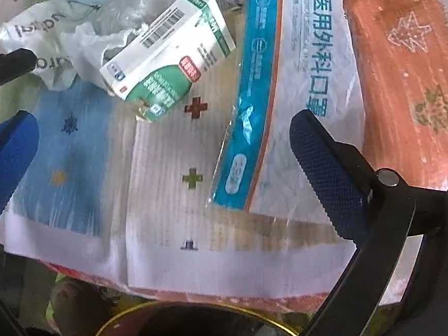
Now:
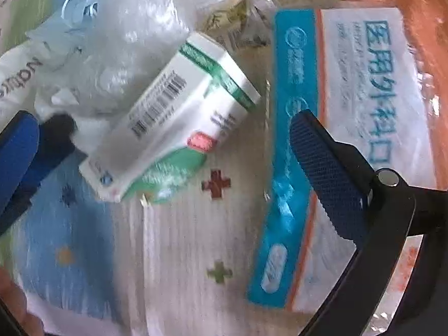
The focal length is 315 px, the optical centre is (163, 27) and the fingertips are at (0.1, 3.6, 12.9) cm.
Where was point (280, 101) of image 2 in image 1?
[247, 40]
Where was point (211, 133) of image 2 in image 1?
[196, 63]
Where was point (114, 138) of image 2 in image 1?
[129, 49]
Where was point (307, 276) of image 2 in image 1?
[261, 181]
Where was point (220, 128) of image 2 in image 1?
[203, 61]
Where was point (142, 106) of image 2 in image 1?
[151, 29]
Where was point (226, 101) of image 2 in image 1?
[210, 38]
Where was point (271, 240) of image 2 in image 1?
[235, 149]
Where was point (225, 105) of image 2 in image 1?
[208, 41]
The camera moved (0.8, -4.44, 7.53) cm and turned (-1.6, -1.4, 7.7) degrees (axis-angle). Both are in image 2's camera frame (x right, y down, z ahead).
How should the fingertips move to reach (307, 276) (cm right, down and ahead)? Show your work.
Match in image 1: (261, 181)
Lens distortion: too large to triangulate
Depth ≈ 11.6 cm
Right of the camera ≈ 7.8 cm
Down from the camera ≈ 13.5 cm
From the fingertips = (right, down, depth) − fingertips = (7.8, 13.5, 11.6) − (0.1, 3.6, 12.9) = (7.7, 9.9, -1.3) cm
Between the fingers? no
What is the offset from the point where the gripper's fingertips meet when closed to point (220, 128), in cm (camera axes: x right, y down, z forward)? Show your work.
Match in image 1: (203, 61)
Lens distortion: small
Corrected for the turn = (203, 61) rotated by (1.6, 1.4, -7.7) degrees = (214, 46)
Shift in y = 46 − 128 = -82 px
Pixels from centre = 46 − 27 = 19 px
Depth = (focal length × move down − pixels from centre × move ahead) ÷ shift = (315 × (-4.44) − 19 × 7.53) ÷ (-82) = (-1398.6 − 143.07) ÷ (-82) = -1541.67 ÷ (-82) = 18.8 cm
Right of the camera ≈ 3.6 cm
Down from the camera ≈ 6.4 cm
From the fingertips = (right, down, depth) − fingertips = (3.6, 6.4, 18.8) − (0.1, 3.6, 12.9) = (3.5, 2.8, 5.9) cm
Between the fingers? no
